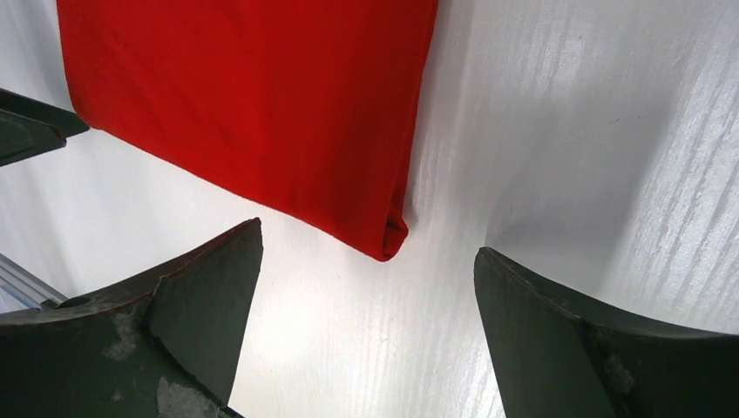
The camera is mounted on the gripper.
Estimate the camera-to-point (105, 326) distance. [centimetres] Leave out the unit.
7

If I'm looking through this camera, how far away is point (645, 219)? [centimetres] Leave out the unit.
12

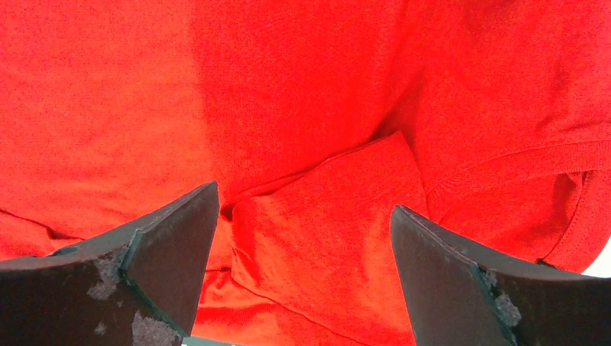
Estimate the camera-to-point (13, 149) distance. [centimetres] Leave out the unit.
31

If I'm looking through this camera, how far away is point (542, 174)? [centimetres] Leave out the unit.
18

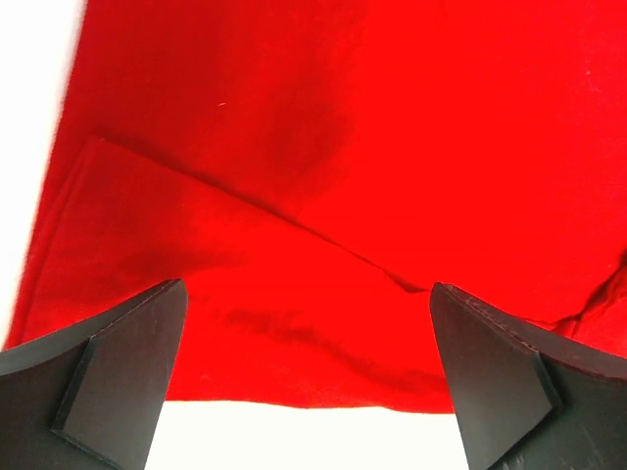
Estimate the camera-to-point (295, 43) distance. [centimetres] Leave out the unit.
14

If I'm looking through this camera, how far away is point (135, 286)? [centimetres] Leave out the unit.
16

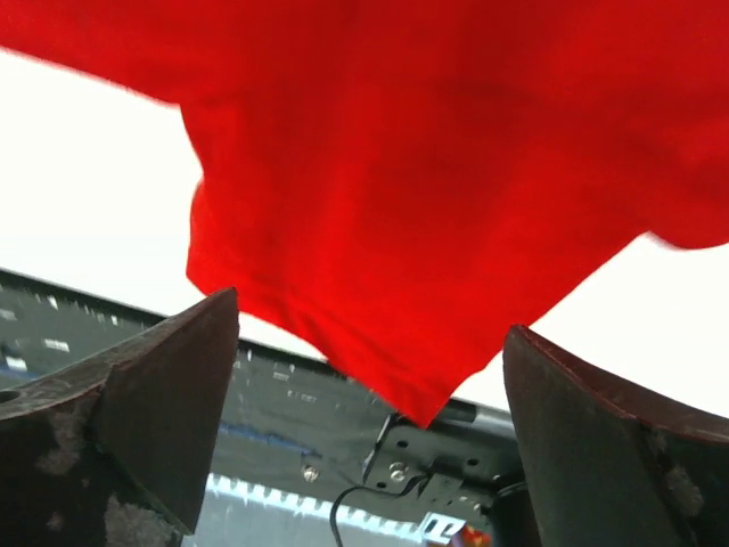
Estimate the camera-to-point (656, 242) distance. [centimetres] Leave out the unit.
20

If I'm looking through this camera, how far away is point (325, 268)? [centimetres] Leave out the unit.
21

